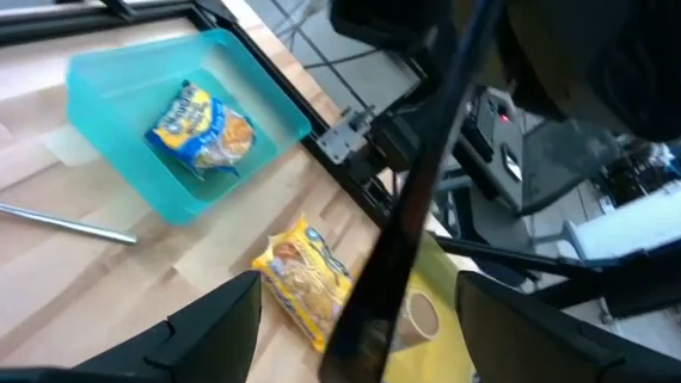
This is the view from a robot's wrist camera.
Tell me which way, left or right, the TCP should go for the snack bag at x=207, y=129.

left

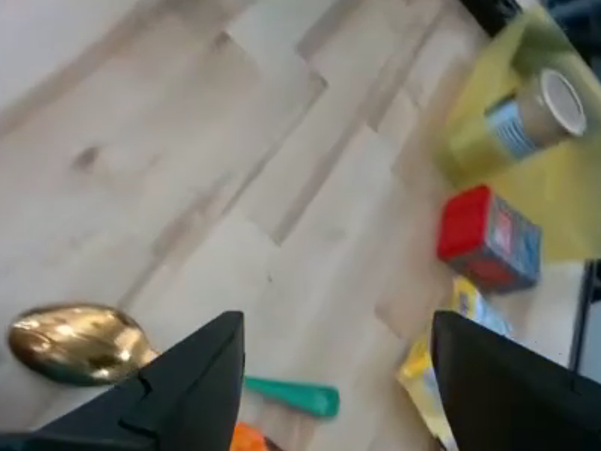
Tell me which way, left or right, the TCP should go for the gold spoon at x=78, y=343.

left

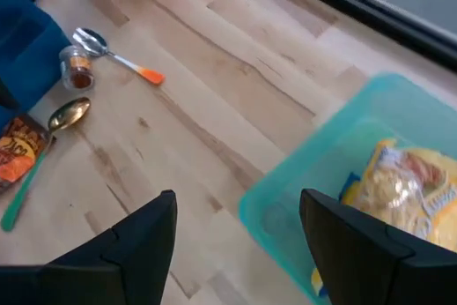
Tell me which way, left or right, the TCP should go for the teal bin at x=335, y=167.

right

